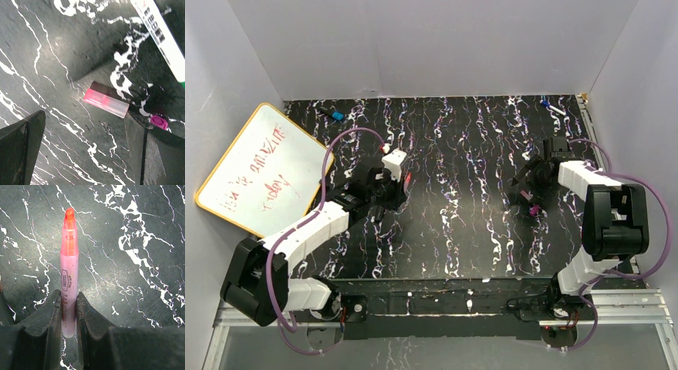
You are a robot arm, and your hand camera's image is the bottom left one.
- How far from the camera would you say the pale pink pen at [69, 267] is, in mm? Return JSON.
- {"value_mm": 107}
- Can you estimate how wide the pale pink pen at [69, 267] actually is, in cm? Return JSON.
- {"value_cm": 1.1}
